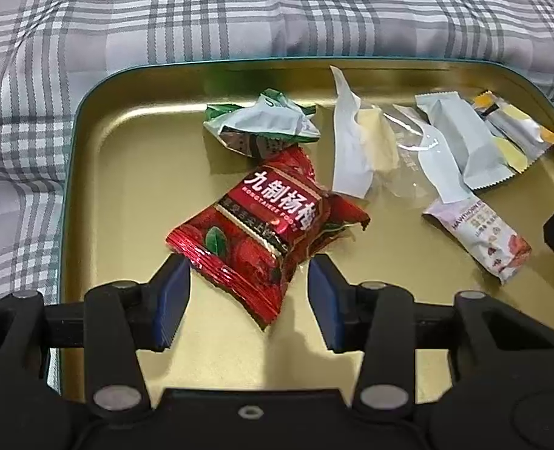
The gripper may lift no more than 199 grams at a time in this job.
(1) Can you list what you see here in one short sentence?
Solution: Several small packets in a gold tray, a checked cloth, and black gripper fingers.
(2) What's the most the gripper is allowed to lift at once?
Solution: 199 grams
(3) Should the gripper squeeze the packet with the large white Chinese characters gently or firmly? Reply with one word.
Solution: Gently
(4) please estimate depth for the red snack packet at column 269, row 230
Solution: roughly 20.8 cm
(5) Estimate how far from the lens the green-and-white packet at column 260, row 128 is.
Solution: roughly 23.0 cm
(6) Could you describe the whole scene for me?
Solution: A shiny gold tray sits by a grey and white checked cloth and holds several small packets. A red packet with white lettering lies near the middle, with a green and white one behind it and paler ones to the right. Black gripper fingers reach in from the bottom of the view.
